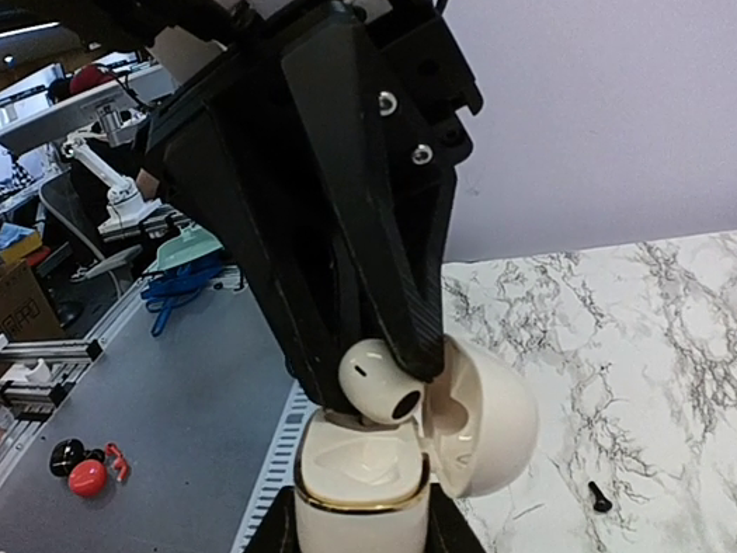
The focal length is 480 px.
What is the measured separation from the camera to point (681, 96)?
0.578 m

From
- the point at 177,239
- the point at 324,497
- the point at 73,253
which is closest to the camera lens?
the point at 324,497

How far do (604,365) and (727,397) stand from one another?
0.138m

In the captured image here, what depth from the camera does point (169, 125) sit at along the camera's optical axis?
12.1 cm

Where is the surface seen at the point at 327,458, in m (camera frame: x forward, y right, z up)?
(0.081, -0.007, -0.032)

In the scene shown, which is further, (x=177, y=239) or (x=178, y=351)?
(x=177, y=239)

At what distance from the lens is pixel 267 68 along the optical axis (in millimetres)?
112

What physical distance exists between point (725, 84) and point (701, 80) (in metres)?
0.046

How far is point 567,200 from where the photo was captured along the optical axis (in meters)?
0.693

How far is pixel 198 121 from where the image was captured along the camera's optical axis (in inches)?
4.46

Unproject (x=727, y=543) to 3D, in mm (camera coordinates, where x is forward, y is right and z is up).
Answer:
(258, 273, -205)

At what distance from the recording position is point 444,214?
131 mm

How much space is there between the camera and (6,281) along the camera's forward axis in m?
2.062

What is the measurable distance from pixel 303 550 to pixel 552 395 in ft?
1.412

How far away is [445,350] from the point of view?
98 millimetres

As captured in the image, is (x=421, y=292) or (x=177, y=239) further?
(x=177, y=239)

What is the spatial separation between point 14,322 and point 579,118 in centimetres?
265.0

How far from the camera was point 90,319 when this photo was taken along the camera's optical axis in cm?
257.4

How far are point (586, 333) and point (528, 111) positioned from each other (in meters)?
0.325

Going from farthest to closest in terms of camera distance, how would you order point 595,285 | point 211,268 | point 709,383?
point 211,268
point 595,285
point 709,383

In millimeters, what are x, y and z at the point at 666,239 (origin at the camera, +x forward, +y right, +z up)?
(693, 491, 58)

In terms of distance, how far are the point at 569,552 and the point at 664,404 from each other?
0.590 feet

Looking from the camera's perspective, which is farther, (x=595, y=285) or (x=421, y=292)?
(x=595, y=285)
